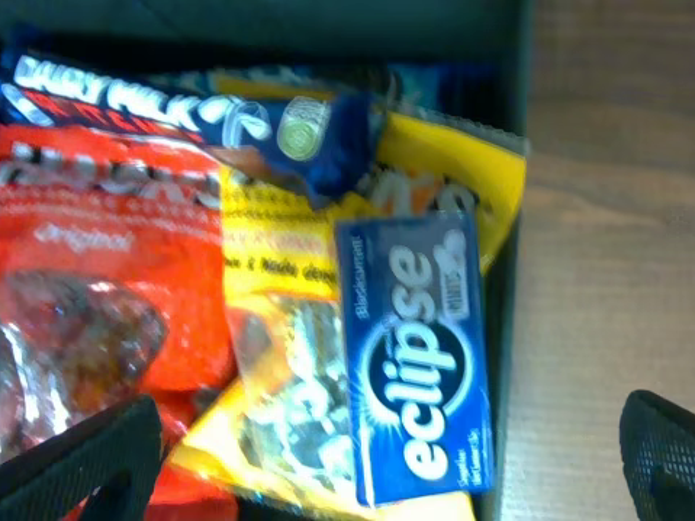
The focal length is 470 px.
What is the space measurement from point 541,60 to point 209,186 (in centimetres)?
14.8

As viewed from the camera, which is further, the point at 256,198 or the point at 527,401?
the point at 527,401

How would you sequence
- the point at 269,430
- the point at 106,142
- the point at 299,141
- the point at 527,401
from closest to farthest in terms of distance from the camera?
the point at 299,141 → the point at 269,430 → the point at 106,142 → the point at 527,401

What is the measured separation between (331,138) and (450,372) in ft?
0.231

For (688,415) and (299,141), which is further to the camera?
(299,141)

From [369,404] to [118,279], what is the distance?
3.60 inches

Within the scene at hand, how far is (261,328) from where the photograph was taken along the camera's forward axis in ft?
0.490

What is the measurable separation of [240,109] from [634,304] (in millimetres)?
177

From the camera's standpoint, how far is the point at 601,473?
0.201m

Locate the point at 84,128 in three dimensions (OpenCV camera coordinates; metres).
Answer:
(-0.095, -0.048, 0.177)

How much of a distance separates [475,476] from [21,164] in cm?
18.9

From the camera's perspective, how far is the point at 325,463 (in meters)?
0.149

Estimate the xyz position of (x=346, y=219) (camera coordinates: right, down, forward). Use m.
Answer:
(0.000, -0.011, 0.134)

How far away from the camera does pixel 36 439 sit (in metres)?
0.151

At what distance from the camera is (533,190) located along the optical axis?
0.200 metres

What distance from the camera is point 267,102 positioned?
130 mm

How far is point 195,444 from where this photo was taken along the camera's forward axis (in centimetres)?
16.9

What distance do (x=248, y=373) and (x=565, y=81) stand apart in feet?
0.571

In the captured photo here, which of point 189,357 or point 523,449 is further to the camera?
point 523,449

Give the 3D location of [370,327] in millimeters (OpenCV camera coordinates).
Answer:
(7, 18, 129)

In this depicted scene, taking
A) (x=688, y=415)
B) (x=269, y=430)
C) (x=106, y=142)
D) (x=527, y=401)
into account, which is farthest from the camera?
(x=527, y=401)

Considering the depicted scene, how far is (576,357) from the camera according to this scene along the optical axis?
20.0 cm

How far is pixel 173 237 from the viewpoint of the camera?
0.165 metres
